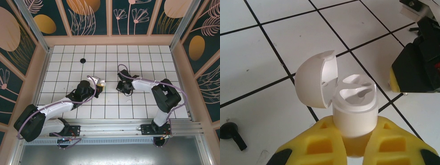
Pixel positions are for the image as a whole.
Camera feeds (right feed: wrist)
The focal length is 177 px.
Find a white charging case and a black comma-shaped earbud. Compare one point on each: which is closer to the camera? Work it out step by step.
White charging case: at (354, 109), depth ≈ 7.3 cm
Black comma-shaped earbud: at (231, 132), depth ≈ 17.1 cm
Comparison: 7.3 < 17.1
Closer to the camera: white charging case
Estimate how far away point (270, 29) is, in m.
0.262
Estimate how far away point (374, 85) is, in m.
0.088
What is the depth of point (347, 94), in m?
0.084
